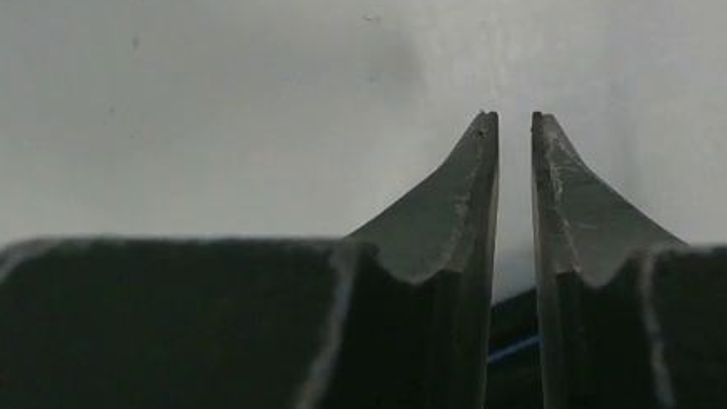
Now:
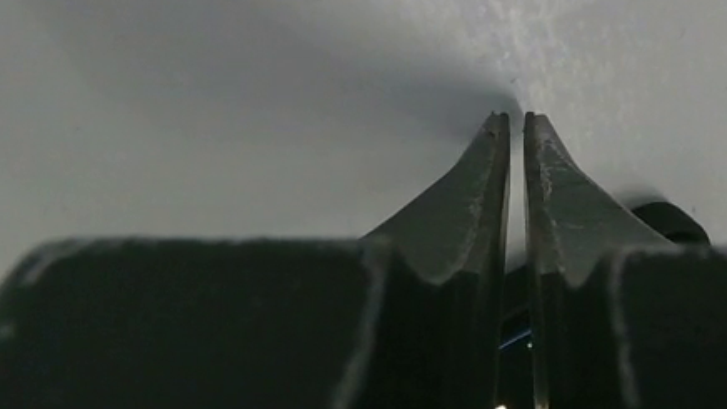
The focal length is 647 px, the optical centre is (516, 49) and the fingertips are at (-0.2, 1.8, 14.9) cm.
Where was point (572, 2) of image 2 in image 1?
[552, 95]
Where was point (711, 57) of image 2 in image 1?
[658, 146]
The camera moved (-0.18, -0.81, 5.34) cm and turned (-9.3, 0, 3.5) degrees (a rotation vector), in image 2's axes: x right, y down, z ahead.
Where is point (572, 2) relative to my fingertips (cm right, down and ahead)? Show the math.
In image 1: (552, 95)
Lens distortion: small
Corrected for the turn = (552, 95) rotated by (9.3, 0, -3.5) degrees = (552, -12)
Parallax in x = 552 - 572 = -20 px
Pixels from centre = 552 - 516 = 36 px
Depth = (focal length * move right - pixels from centre * move ahead) / parallax = (647 * (-0.18) - 36 * 5.34) / (-20) = (-116.46 - 192.24) / (-20) = -308.7 / (-20) = 15.4 cm
Right of the camera = (x - centre x) * depth / focal length = (572 - 516) * 15.4 / 647 = 1.3 cm
Down from the camera = (y - centre y) * depth / focal length = (2 - 49) * 15.4 / 647 = -1.1 cm
From the fingertips = (right, down, depth) - fingertips = (1.3, -1.1, 15.4) - (-0.2, 1.8, 14.9) = (1.5, -2.9, 0.5) cm
Between the fingers? no
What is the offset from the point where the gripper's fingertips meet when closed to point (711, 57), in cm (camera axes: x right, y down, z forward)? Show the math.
In image 1: (658, 146)
Lens distortion: small
Corrected for the turn = (658, 146) rotated by (9.3, 0, -3.5) degrees = (659, 32)
Parallax in x = 659 - 711 = -52 px
Pixels from centre = 659 - 516 = 143 px
Depth = (focal length * move right - pixels from centre * move ahead) / parallax = (647 * (-0.18) - 143 * 5.34) / (-52) = (-116.46 - 763.62) / (-52) = -880.08 / (-52) = 16.9 cm
Right of the camera = (x - centre x) * depth / focal length = (711 - 516) * 16.9 / 647 = 5.1 cm
Down from the camera = (y - centre y) * depth / focal length = (57 - 49) * 16.9 / 647 = 0.2 cm
From the fingertips = (right, down, depth) - fingertips = (5.1, 0.2, 16.9) - (-0.2, 1.8, 14.9) = (5.3, -1.6, 2.0) cm
Between the fingers? no
